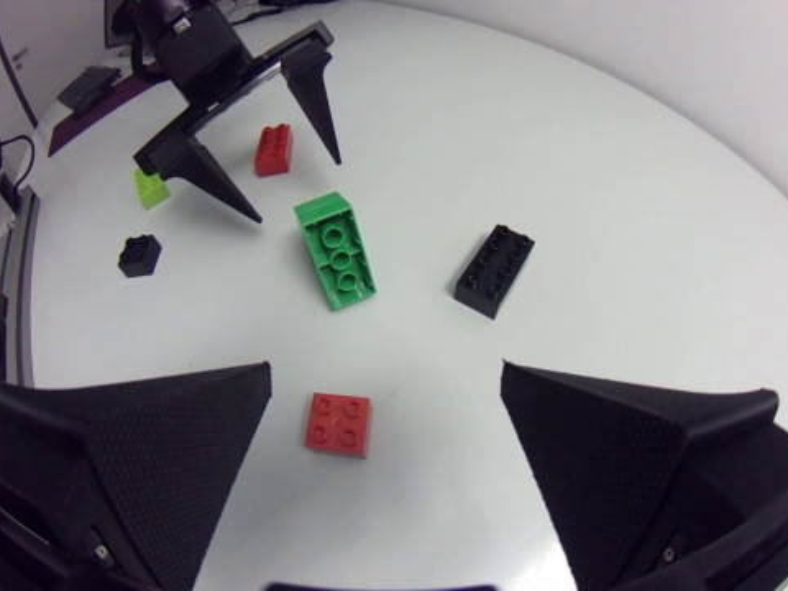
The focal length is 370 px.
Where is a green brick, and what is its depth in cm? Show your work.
Pixel: (324, 214)
Opposite edges: (313, 258), (361, 241)
Apparent size = √((361 − 313)² + (258 − 241)²) = 51 px
Actual size ≈ 3.1 cm
Depth = focal length × actual size ÷ apparent size = 370 × 3.1 ÷ 51 = 22.5 cm
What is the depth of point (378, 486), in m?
0.180
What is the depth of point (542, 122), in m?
0.380
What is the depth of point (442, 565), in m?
0.151
